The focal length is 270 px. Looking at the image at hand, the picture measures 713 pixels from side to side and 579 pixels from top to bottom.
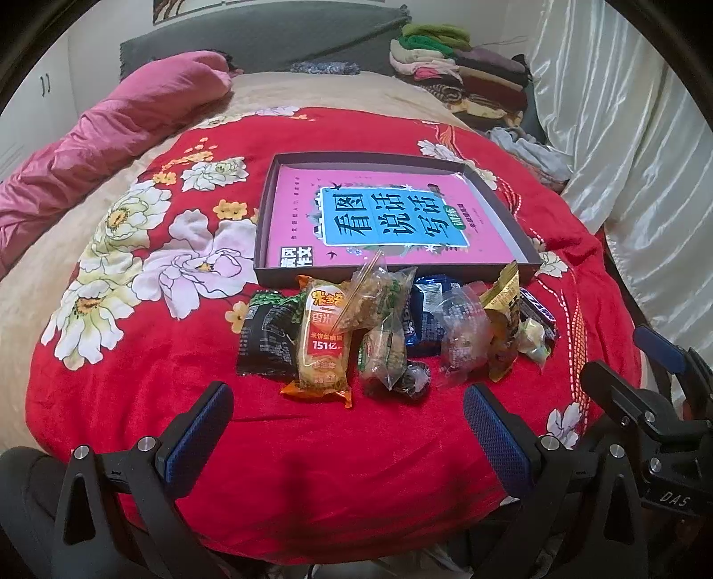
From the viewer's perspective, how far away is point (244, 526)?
0.130 m

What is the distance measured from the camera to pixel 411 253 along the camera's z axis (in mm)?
280

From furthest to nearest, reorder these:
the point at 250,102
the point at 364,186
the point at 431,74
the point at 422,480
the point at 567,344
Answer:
the point at 431,74 > the point at 250,102 > the point at 364,186 > the point at 567,344 > the point at 422,480

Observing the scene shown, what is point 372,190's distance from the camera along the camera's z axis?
1.130 ft

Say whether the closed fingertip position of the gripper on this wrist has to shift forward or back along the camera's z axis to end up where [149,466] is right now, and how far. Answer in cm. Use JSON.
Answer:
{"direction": "back", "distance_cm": 8.0}

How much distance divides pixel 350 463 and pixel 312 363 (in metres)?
0.075

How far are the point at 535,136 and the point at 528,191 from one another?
1507mm

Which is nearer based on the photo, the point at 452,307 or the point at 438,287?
the point at 452,307

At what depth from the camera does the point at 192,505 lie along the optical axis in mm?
129

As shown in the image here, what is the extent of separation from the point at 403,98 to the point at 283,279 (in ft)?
3.313

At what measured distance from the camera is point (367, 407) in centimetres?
19.0

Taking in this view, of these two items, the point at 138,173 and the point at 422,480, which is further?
the point at 138,173

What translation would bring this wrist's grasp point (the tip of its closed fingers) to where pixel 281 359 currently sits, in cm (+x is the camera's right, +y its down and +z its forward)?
(-4.6, 0.2, 4.8)

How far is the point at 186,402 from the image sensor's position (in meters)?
0.174

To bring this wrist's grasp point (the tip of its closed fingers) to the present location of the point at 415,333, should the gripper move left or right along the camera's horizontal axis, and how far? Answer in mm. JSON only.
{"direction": "right", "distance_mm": 53}

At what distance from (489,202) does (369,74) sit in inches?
65.39

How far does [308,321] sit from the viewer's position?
194 mm

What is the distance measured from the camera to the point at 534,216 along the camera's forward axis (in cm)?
35.5

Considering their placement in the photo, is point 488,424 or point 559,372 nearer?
point 488,424

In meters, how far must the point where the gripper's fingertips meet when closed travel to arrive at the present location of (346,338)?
0.065

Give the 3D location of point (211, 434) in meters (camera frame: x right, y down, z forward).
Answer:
(-0.051, 0.047, 0.083)

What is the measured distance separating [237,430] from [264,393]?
3.4 centimetres

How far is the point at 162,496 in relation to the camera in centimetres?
4.2

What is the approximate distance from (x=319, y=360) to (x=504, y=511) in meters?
0.195

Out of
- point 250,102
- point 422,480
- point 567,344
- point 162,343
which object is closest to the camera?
point 422,480

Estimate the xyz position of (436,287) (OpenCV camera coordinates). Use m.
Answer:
(0.071, -0.015, 0.223)

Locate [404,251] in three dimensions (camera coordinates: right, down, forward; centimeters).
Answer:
(5.5, -5.5, 28.0)
